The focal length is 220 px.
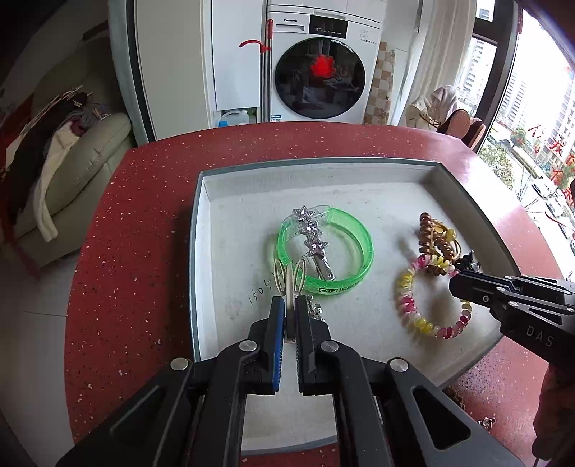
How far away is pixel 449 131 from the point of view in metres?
0.667

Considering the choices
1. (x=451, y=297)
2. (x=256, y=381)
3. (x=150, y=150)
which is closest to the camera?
(x=256, y=381)

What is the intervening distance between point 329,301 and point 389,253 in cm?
7.2

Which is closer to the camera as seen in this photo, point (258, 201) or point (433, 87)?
point (258, 201)

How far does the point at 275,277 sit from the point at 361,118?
4.366 feet

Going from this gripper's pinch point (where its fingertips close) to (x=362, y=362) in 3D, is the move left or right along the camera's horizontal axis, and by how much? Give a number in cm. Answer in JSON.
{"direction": "right", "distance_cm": 2.6}

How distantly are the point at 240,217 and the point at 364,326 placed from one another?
0.136 m

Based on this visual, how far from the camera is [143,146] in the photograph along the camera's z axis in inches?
11.23

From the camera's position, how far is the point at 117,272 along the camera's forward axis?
15.7 centimetres

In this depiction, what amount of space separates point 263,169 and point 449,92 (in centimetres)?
107.7

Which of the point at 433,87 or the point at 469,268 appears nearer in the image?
the point at 469,268

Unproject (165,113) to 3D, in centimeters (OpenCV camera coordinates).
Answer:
(-51.1, -54.1, 68.4)

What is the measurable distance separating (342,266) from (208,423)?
144 millimetres

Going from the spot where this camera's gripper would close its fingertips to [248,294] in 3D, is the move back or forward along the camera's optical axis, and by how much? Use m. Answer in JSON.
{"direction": "forward", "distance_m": 0.021}

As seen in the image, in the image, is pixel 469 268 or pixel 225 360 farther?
pixel 469 268

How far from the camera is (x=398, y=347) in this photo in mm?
131

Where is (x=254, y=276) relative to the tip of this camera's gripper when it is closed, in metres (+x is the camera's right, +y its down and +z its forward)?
(-0.026, -0.012, 0.030)

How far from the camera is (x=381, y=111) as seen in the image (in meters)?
1.137

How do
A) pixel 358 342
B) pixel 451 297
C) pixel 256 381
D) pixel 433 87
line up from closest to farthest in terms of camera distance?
1. pixel 256 381
2. pixel 358 342
3. pixel 451 297
4. pixel 433 87

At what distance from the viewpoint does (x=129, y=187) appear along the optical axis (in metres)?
0.225

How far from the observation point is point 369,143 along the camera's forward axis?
308 mm

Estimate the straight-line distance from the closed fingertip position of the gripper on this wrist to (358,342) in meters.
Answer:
0.055

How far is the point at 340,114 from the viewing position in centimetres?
109.4

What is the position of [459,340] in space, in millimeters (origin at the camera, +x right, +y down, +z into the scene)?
(140, 78, 131)

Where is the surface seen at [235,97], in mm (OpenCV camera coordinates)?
(-290, -790, 966)

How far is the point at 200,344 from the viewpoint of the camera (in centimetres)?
10.3

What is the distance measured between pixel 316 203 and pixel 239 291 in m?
0.110
